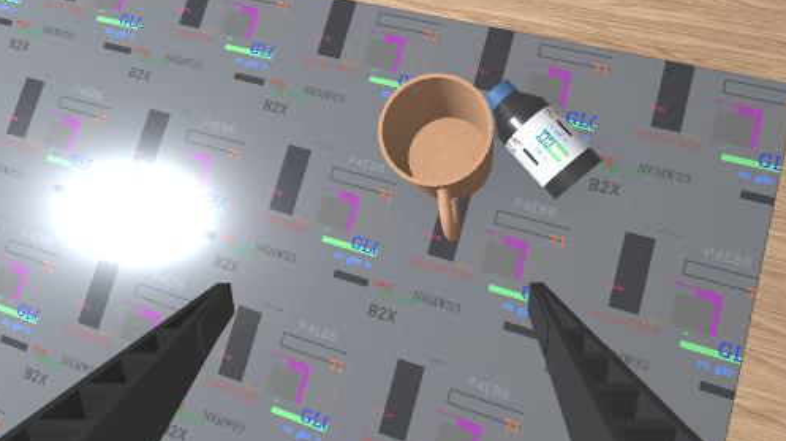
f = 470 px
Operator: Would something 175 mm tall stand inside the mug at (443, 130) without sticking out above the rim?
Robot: No
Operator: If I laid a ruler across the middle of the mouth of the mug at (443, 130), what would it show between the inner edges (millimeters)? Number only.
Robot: 78
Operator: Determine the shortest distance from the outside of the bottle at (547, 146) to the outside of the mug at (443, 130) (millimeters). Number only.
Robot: 6
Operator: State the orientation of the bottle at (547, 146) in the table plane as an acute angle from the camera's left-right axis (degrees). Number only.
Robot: 51
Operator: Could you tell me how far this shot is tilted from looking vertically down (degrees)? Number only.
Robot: 13
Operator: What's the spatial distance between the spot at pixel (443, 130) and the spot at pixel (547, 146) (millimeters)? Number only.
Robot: 105
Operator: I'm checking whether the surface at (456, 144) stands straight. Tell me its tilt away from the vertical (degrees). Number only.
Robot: 90
